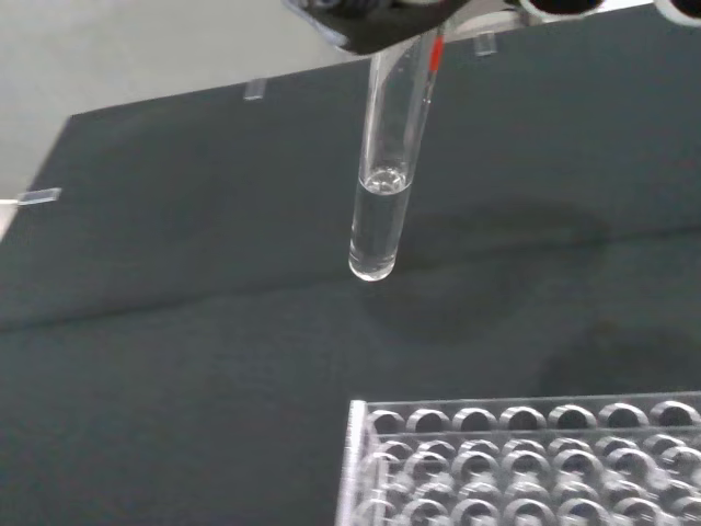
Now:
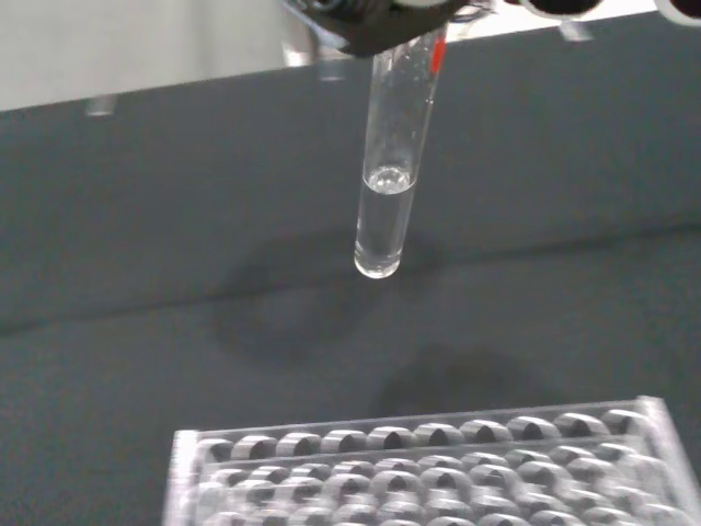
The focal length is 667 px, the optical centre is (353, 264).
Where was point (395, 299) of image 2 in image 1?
[555, 275]
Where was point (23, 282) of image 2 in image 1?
[189, 258]
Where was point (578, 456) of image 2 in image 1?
out of view
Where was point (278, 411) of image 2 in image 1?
[438, 386]
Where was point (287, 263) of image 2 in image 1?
[438, 239]
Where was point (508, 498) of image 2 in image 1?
[690, 482]
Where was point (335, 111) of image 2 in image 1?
[481, 83]
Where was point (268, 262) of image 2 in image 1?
[419, 238]
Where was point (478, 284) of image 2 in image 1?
[647, 259]
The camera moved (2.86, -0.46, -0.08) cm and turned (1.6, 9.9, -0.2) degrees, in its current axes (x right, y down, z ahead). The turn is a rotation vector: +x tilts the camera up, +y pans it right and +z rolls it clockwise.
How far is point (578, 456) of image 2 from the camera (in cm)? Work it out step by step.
In image 1: out of view, so can't triangulate
Estimated depth ≈ 37.9 cm
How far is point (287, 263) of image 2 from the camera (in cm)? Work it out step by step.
In image 1: (438, 239)
Lens distortion: small
With the camera's turn undone = (438, 239) rotated by (-1.6, -9.9, 0.2) degrees = (322, 258)
Parallax in x = 322 - 287 = 35 px
Pixels from centre = 322 - 353 = -31 px
Depth = (focal length · move right - pixels from centre · move ahead) / parallax = (667 · 2.86 - (-31) · (-0.08)) / 35 = (1907.62 - 2.48) / 35 = 1905.14 / 35 = 54.4 cm
